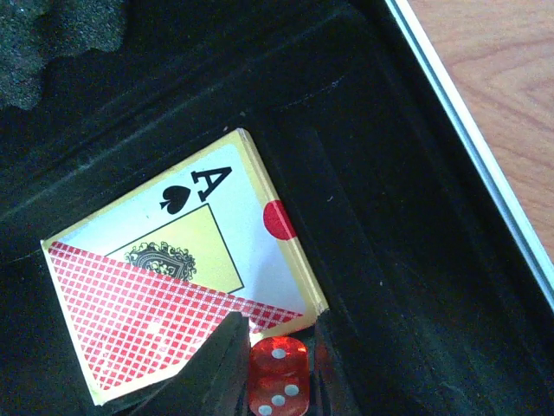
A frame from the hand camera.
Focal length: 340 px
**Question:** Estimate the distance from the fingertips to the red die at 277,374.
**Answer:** approximately 0.5 in

